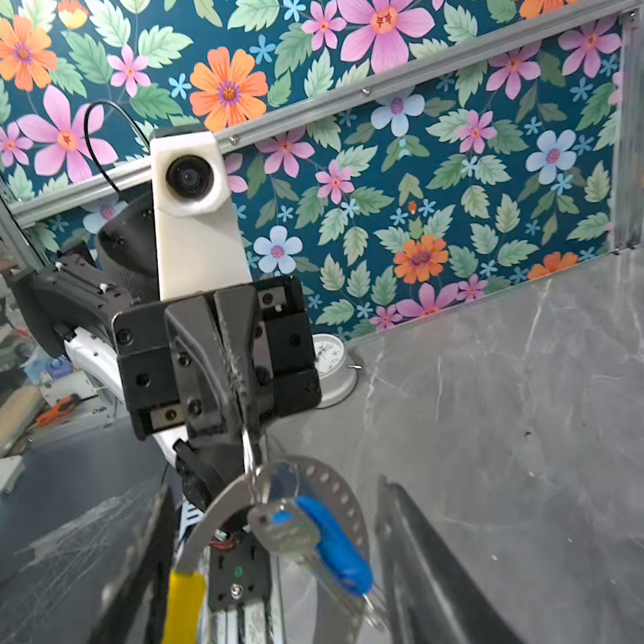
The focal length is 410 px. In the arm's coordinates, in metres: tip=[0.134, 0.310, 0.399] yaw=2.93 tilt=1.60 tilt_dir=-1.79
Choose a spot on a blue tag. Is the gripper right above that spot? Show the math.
Blue tag: at (332, 544)
Spot straight below the gripper: below the picture
Error right in the picture ≈ 0.009 m
Error up in the picture ≈ 0.011 m
Picture right, in the arm's axes = (cos(yaw), sin(yaw)) = (cos(2.93), sin(2.93)) = (-0.978, 0.210)
Picture up, in the arm's axes = (-sin(yaw), cos(yaw)) = (-0.210, -0.978)
Move = error right × picture right + error up × picture up = 0.009 × (-0.978, 0.210) + 0.011 × (-0.210, -0.978) = (-0.011, -0.009) m
Target = tip + move = (0.134, 0.310) + (-0.011, -0.009) = (0.123, 0.301) m
Length of the move = √((-0.011)² + (-0.009)²) = 0.014 m
Lined up (within 0.02 m)? 0.014 < 0.02, so yes
